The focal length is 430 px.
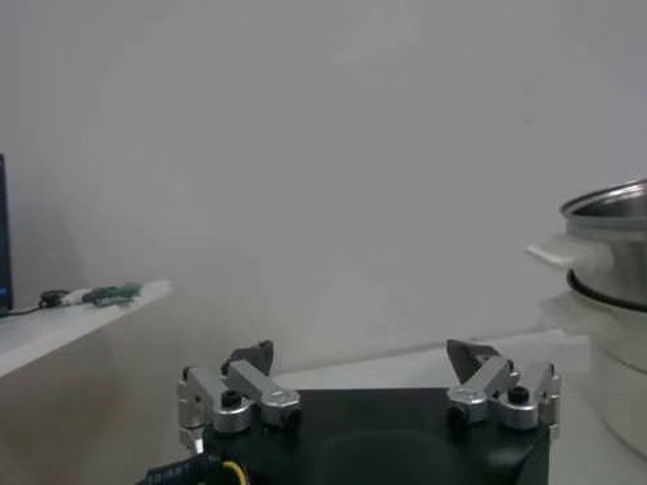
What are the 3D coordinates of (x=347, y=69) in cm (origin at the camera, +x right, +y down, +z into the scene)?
(3.7, -26.7, 66.8)

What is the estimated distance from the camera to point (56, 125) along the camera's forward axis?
2.496 ft

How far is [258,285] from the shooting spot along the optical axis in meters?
0.744

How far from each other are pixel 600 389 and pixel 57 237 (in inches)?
33.56

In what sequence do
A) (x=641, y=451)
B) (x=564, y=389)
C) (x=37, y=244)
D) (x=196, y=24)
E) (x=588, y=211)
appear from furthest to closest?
(x=37, y=244) > (x=196, y=24) > (x=564, y=389) > (x=588, y=211) > (x=641, y=451)

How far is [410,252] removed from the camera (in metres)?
0.694

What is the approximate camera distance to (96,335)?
2.652ft

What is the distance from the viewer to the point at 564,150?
2.081 feet

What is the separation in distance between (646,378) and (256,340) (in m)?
0.571

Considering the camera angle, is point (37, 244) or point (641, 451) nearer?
point (641, 451)

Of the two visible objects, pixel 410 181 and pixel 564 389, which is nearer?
pixel 564 389

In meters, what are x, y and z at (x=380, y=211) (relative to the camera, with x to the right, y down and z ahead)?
(0.091, -0.049, 0.692)

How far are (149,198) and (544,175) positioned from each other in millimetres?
644

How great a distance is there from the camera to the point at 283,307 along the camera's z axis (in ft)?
2.434

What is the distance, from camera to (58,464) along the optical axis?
0.864 metres

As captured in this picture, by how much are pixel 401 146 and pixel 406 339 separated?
31.3cm

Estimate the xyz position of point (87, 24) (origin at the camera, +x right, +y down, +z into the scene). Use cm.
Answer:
(-38.9, -36.0, 72.6)

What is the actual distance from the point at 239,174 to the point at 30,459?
720 millimetres

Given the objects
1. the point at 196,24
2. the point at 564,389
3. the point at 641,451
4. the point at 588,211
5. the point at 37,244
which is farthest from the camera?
the point at 37,244

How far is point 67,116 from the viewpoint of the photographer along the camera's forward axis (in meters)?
0.755

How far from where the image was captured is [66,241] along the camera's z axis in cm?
78.9

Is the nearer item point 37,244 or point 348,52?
point 348,52

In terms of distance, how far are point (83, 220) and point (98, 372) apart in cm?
28.4
